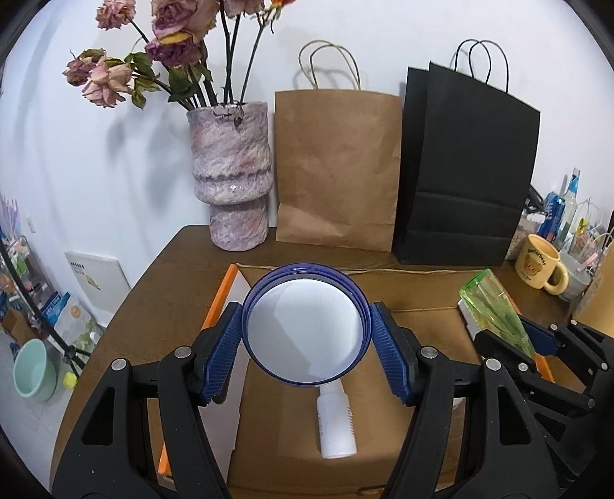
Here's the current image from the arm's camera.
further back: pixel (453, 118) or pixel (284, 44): pixel (284, 44)
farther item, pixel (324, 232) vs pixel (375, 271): pixel (324, 232)
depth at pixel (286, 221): 40.9 cm
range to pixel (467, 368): 6.4 cm
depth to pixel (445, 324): 25.8 cm
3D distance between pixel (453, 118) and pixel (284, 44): 29.5 cm
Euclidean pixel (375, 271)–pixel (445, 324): 13.2 cm
